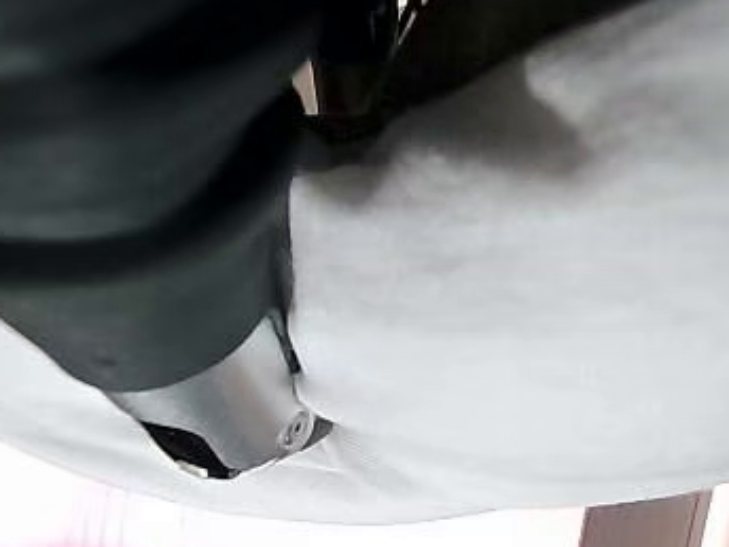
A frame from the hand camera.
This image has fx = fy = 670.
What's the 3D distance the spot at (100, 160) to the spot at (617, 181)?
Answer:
About 0.053 metres
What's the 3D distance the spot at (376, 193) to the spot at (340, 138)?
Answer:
About 0.008 metres
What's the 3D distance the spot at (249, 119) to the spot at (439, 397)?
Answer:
About 0.045 metres
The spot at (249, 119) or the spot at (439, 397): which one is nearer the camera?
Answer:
The spot at (249, 119)
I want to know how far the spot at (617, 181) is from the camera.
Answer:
About 0.076 metres
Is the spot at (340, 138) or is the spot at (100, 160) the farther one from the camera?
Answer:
The spot at (340, 138)
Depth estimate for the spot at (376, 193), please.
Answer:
About 0.081 metres
